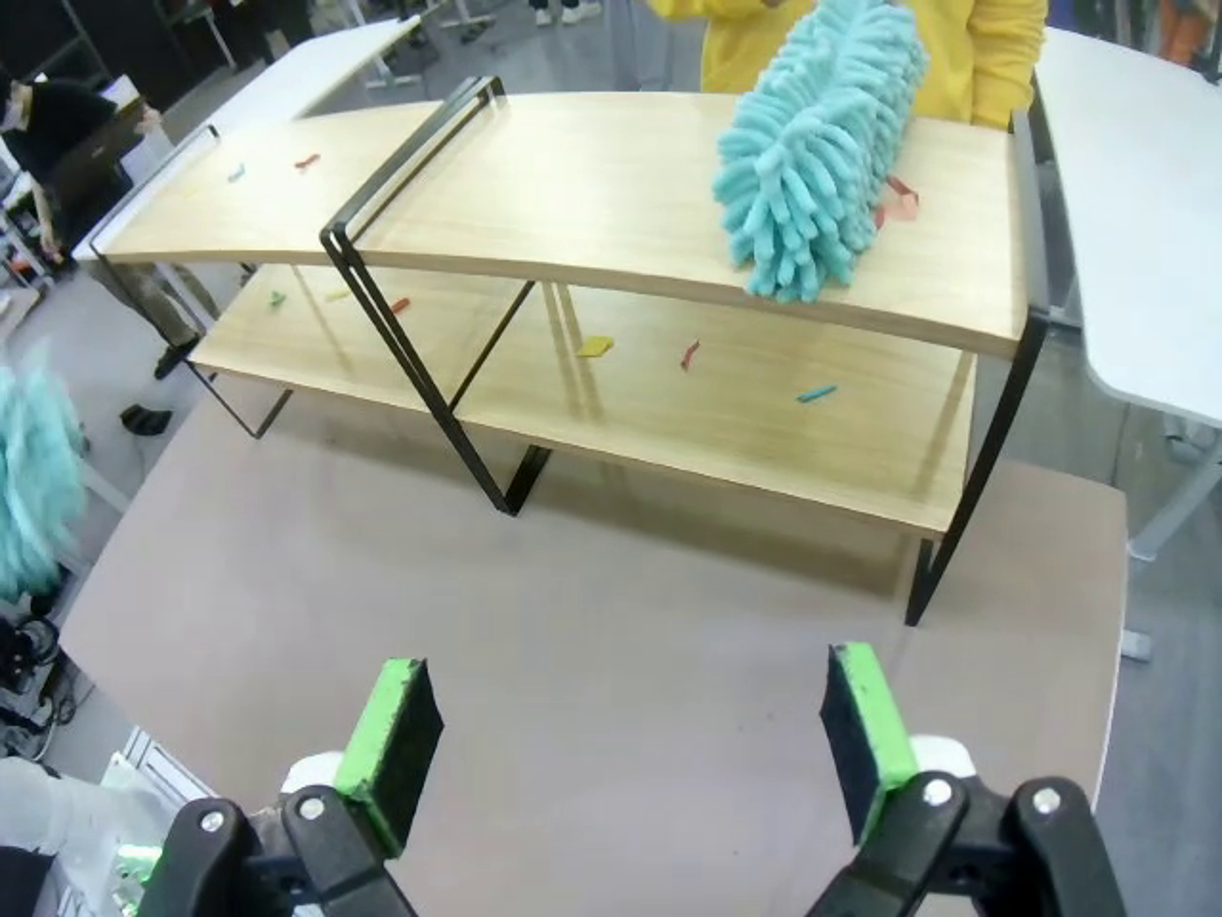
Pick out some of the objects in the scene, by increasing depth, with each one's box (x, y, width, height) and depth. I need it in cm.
1. red paper scrap: [874, 176, 46, 53], 33.2 cm
2. wooden shelf: [107, 94, 920, 261], 39.0 cm
3. wooden shelf: [456, 285, 520, 252], 47.4 cm
4. yellow paper scrap: [577, 336, 38, 21], 57.1 cm
5. white table: [63, 399, 1062, 518], 58.0 cm
6. wooden shelf: [193, 266, 328, 145], 69.4 cm
7. white table: [1037, 29, 185, 531], 82.4 cm
8. white table: [73, 17, 347, 245], 151.6 cm

